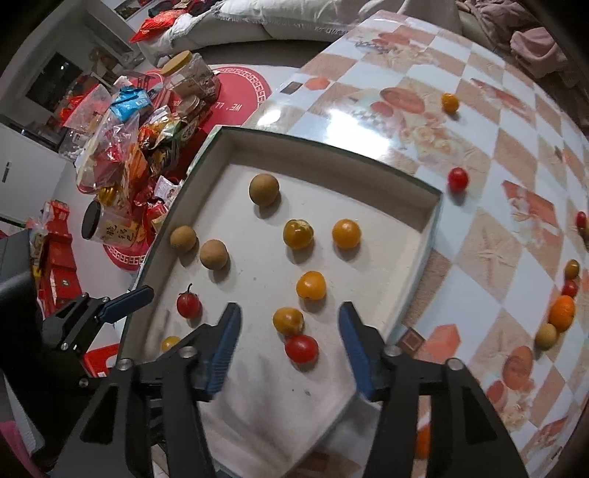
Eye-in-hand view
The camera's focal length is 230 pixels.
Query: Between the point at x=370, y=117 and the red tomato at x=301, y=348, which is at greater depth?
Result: the point at x=370, y=117
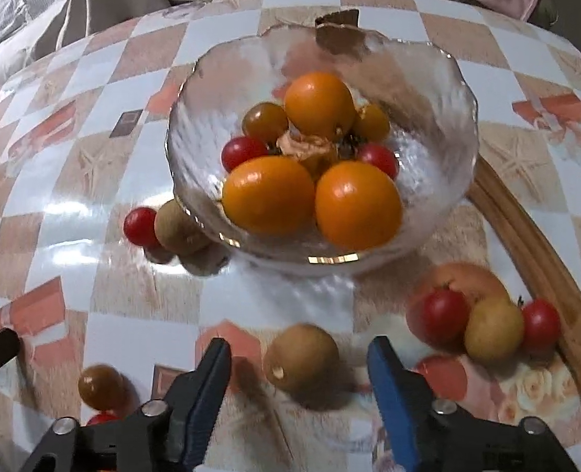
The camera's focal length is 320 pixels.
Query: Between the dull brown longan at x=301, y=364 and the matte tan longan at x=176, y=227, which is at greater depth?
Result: the matte tan longan
